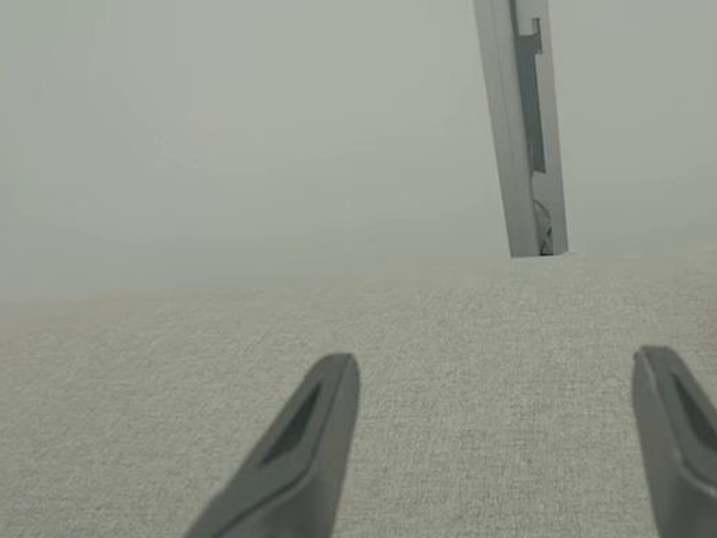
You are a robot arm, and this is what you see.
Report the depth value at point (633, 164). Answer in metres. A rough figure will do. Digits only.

0.70

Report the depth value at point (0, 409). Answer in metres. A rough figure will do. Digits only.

0.42

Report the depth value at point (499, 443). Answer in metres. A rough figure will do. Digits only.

0.28

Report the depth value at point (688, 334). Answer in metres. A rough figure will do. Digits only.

0.33

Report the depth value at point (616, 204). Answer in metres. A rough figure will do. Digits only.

0.73

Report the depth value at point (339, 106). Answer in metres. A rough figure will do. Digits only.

0.78

